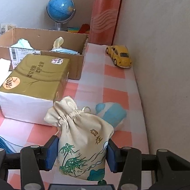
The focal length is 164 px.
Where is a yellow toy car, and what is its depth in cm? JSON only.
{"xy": [120, 56], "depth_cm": 42.8}
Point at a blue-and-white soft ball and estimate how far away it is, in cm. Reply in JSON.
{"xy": [111, 113], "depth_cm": 24.9}
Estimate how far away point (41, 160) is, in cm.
9.2
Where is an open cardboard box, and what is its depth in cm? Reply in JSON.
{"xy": [74, 65], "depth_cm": 34.1}
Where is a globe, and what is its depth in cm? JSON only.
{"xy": [60, 8], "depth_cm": 99.3}
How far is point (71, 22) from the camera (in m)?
1.242
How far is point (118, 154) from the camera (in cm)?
9.9
